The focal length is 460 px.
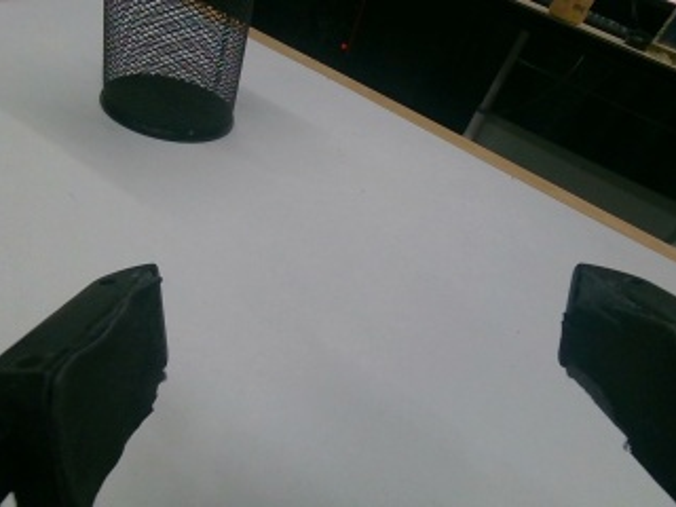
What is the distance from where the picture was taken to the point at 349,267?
236mm

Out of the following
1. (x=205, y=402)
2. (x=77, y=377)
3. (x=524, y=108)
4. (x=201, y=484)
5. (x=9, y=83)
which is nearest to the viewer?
(x=77, y=377)

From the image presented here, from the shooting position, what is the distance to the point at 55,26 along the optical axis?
34.6 centimetres

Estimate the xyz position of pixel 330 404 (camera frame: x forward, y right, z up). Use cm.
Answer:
(17.0, -0.3, -5.6)

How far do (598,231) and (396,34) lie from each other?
5.057 feet

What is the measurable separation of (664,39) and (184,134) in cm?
123.2

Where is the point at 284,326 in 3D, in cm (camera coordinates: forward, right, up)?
(19.1, -2.3, -3.0)

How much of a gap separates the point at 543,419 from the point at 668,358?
0.15 metres

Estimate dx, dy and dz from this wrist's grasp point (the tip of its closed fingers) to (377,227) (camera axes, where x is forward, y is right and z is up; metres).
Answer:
(0.161, 0.018, 0.022)

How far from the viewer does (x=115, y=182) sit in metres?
0.23

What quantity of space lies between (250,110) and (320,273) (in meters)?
0.17

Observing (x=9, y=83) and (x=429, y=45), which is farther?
(x=429, y=45)

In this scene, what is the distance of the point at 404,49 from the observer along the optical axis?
1673mm

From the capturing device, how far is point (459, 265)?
0.27 metres

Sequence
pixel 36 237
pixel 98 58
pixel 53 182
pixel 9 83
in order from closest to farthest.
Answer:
1. pixel 36 237
2. pixel 53 182
3. pixel 9 83
4. pixel 98 58

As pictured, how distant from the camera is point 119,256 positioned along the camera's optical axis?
0.19 metres

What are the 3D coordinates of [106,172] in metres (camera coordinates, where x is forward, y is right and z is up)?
(0.230, -0.118, 0.042)

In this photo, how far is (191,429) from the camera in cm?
14.5

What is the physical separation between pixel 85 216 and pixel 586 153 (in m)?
1.69

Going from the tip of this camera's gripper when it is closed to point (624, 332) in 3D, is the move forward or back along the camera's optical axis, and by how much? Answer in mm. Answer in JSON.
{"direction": "back", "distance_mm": 36}

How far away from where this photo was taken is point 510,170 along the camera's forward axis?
0.48 m

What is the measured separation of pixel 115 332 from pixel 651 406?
0.08m

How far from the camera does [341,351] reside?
0.626ft

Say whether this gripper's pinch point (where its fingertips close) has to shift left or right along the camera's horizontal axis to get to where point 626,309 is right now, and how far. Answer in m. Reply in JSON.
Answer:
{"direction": "right", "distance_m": 0.042}

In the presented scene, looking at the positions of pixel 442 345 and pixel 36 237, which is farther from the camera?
pixel 442 345

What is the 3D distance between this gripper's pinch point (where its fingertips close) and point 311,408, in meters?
0.07

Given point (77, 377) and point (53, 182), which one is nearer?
point (77, 377)
